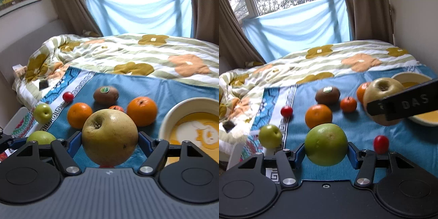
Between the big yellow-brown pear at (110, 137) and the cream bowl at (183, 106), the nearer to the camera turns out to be the big yellow-brown pear.
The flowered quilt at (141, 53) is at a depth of 0.838 m.
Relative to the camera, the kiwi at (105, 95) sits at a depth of 0.294 m.
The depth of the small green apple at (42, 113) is 0.291 m.
